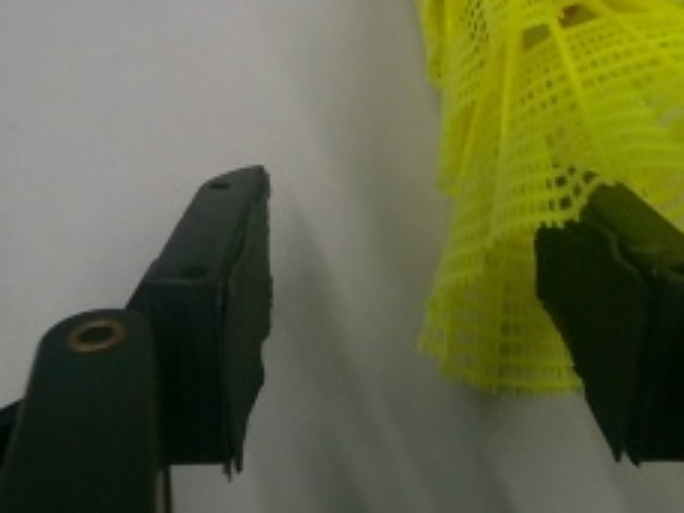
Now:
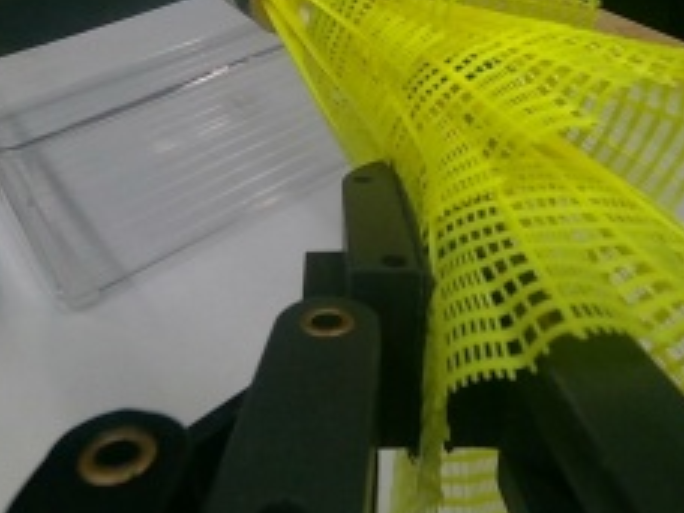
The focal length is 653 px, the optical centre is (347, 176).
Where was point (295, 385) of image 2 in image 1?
on the gripper
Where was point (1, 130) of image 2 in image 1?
out of view
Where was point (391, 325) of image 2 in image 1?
on the gripper
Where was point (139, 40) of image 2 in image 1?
out of view
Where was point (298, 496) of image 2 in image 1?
on the gripper
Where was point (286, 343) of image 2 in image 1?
on the gripper
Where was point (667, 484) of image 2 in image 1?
on the gripper
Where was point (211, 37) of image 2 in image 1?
out of view
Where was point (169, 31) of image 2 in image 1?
out of view
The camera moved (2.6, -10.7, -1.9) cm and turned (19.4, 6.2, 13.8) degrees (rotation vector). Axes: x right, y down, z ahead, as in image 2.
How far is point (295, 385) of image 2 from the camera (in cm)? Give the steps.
Same point in image 1: it moves with the camera, so can't triangulate
Depth ~ 6.2 cm
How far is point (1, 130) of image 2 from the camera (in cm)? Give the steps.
Same point in image 1: out of view, so can't triangulate
Depth ~ 33.3 cm
